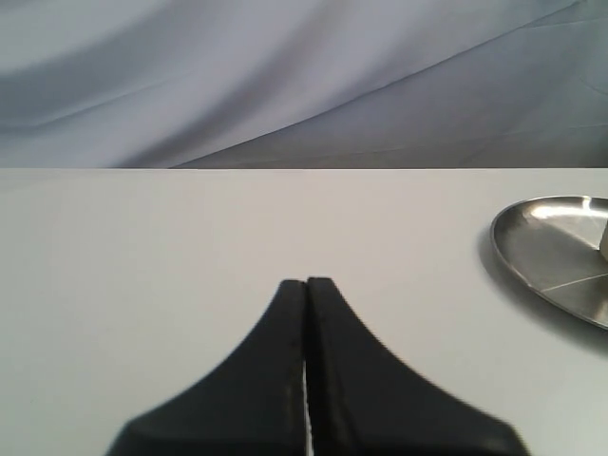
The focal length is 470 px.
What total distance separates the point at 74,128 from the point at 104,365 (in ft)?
2.769

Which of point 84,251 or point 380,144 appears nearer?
point 84,251

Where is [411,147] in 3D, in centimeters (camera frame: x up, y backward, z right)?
(13.6, -107.3, 25.1)

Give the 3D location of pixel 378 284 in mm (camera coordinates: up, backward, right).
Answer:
(-74, -446, 73)

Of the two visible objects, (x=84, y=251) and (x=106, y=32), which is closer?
(x=84, y=251)

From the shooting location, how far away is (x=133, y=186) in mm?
651

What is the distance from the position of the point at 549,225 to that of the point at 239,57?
689 mm

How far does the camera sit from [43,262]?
1.622 ft

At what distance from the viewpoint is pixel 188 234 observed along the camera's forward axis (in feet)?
1.762

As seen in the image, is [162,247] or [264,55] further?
[264,55]

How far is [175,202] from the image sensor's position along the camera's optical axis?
0.606 metres

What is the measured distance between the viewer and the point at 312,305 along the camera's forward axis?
9.8 cm

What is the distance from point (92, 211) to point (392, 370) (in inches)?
23.12

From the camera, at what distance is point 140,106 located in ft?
3.398

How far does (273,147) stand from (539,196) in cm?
61.7

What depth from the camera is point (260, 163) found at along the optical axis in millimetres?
1101

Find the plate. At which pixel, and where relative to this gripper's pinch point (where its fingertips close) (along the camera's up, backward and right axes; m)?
[556,248], offset (-0.011, -0.371, 0.262)

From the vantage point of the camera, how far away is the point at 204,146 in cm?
108.0
